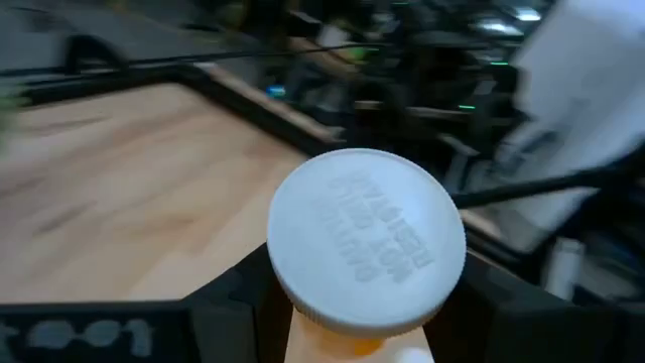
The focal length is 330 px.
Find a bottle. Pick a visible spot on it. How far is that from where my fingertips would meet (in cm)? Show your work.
Where the fingertips would meet: at (355, 242), depth ~ 11.0 cm
Bottle: at (365, 240), depth ~ 7.2 cm
Ahead = object depth - fingertip depth = 7.2 - 11.0 = -3.8 cm
Right of the fingertips ~ -0.1 cm
Down from the fingertips ~ -0.7 cm
Distance = sqrt(ahead**2 + right**2 + down**2) = sqrt((-3.8)**2 + (-0.1)**2 + (-0.7)**2) = 3.9 cm
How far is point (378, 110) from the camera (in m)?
0.37
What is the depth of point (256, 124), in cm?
61.0
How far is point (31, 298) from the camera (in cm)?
21.2
